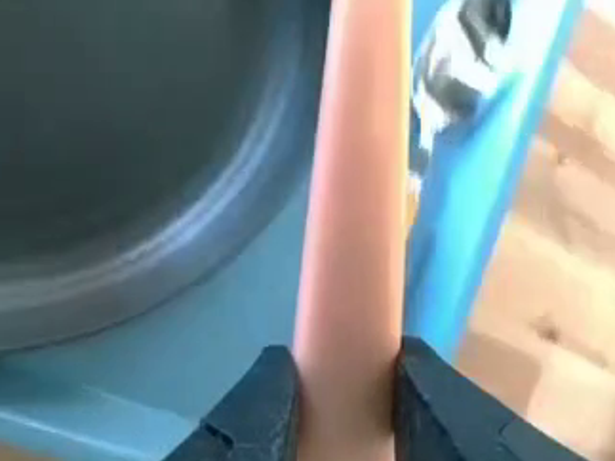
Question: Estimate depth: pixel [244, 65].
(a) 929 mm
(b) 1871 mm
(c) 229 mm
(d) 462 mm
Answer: c

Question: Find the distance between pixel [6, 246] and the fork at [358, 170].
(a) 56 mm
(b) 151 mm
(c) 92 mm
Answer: b

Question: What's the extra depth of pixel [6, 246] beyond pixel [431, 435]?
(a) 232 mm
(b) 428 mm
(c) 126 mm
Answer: c

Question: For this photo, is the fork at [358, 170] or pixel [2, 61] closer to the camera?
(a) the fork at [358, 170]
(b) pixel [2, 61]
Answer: a

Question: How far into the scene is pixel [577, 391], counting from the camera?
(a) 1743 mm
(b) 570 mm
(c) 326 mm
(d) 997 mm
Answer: c

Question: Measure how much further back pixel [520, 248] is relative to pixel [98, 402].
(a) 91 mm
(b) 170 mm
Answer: a

